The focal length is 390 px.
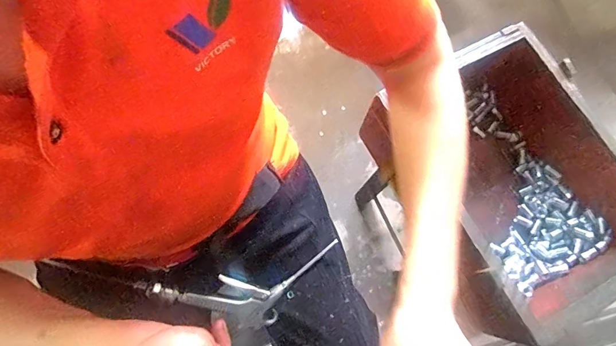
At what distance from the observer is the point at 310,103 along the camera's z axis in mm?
1094

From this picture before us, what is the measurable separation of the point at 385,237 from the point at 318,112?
15.28 inches

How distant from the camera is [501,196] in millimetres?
632

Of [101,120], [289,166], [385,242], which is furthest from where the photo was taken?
[385,242]

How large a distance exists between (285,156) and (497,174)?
36.3cm

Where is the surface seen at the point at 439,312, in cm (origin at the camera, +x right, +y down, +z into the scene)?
(10.9, 11.6, 32.2)

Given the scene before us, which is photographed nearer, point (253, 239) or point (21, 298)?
point (21, 298)

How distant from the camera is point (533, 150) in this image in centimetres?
62.8

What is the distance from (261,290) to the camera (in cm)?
50.3

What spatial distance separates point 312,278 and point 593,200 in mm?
420

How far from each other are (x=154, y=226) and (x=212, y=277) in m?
0.175

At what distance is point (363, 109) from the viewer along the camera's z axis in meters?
1.073

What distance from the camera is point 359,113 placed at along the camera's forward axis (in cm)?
107.5

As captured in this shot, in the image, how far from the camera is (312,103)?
1095 mm

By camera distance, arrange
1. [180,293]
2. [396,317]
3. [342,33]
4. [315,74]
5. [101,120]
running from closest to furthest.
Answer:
[101,120]
[342,33]
[396,317]
[180,293]
[315,74]

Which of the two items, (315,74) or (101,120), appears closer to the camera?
(101,120)

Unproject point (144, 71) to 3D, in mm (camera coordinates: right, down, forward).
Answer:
(-90, -56, 214)

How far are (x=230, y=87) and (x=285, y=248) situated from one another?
0.945ft

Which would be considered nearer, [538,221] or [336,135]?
[538,221]

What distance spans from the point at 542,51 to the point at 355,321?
0.446 meters

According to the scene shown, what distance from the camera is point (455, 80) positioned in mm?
335

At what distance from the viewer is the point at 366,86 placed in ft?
3.499

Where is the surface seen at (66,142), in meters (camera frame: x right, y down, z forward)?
(-0.127, -0.016, 0.203)
